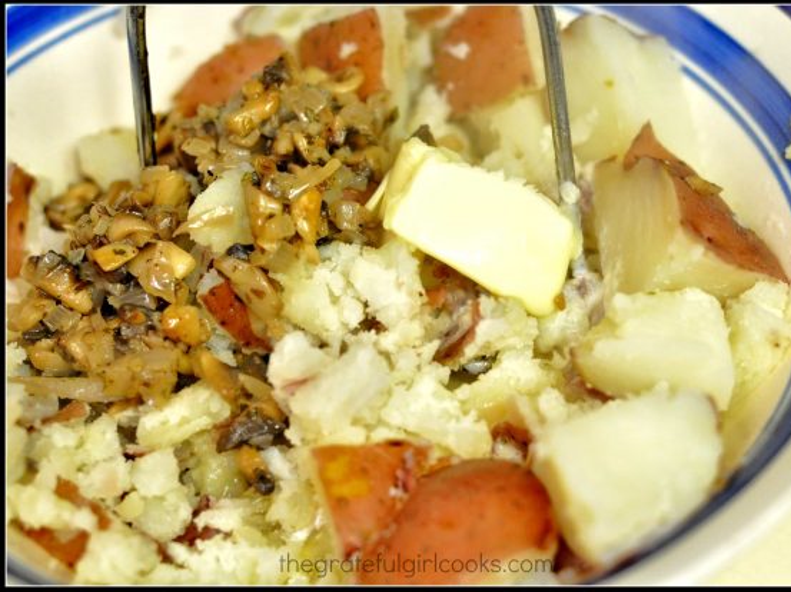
object length the potato chunk with red skin at pixel (707, 210) - 4.7 cm
estimated depth of the pat of butter - 32.5 cm
physical length of the pat of butter - 4.5 cm
the white potato piece at pixel (628, 471) width, estimated - 3.6 cm
